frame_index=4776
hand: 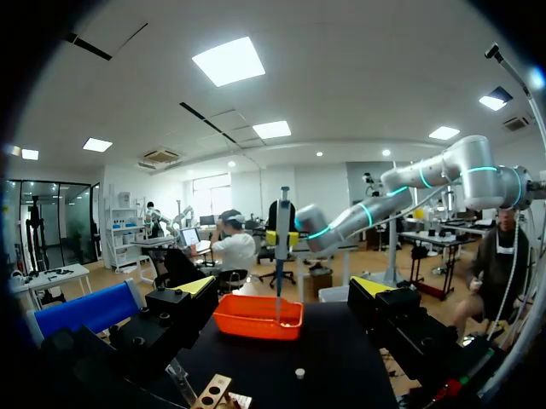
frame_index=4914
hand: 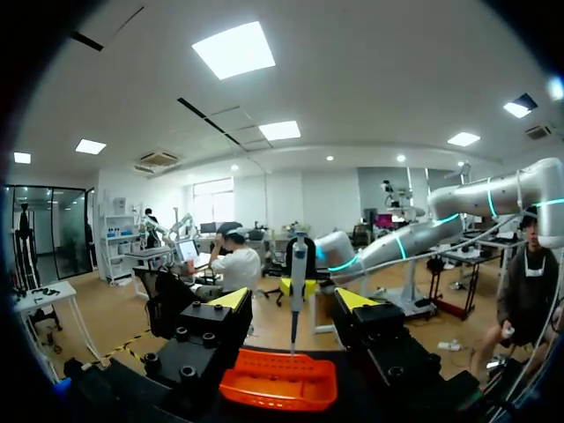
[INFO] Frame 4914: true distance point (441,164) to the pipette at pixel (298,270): 20 ft
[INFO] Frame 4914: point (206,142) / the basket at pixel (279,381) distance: 11 ft
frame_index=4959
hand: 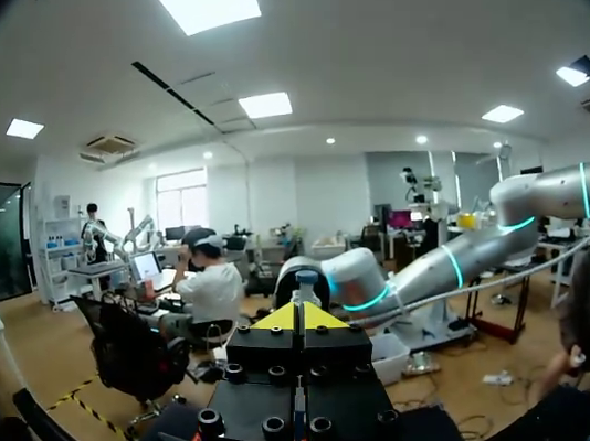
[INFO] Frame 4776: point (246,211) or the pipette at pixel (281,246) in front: the pipette at pixel (281,246)
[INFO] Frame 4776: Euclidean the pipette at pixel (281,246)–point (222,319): 1 ft
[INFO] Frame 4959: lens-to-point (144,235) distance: 14 ft
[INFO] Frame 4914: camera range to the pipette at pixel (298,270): 1 ft
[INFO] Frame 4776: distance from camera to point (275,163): 17 ft
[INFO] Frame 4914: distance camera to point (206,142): 10 ft
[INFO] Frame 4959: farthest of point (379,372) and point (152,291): point (152,291)
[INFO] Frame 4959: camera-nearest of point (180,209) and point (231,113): point (231,113)
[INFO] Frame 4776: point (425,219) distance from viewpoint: 10 ft
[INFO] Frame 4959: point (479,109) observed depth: 8 ft
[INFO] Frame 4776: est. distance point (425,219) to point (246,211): 16 ft
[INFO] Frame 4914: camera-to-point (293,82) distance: 5 ft
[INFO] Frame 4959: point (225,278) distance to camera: 5 ft
